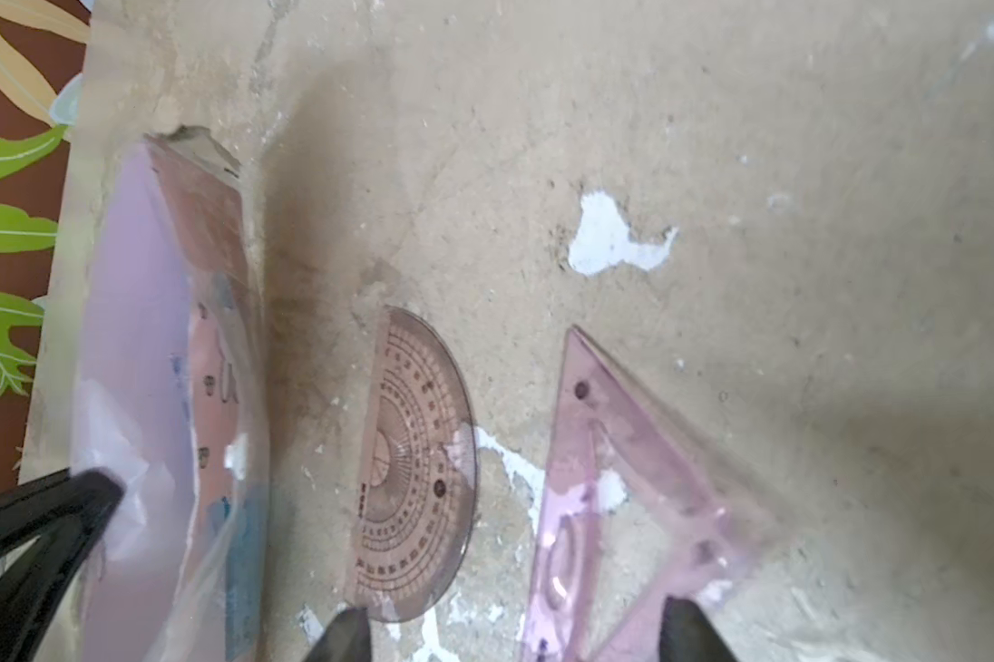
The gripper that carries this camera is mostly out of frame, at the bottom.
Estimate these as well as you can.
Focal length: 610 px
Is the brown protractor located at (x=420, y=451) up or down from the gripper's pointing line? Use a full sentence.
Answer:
To aim directly at the brown protractor located at (x=420, y=451), the end effector must shift, in its own frame, down.
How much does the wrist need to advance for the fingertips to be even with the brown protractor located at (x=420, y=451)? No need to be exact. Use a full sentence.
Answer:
For the fingertips to be even with the brown protractor located at (x=420, y=451), the arm must advance 9cm.
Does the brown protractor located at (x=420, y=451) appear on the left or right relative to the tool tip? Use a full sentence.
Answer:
To line up with the brown protractor located at (x=420, y=451), the gripper must shift left.
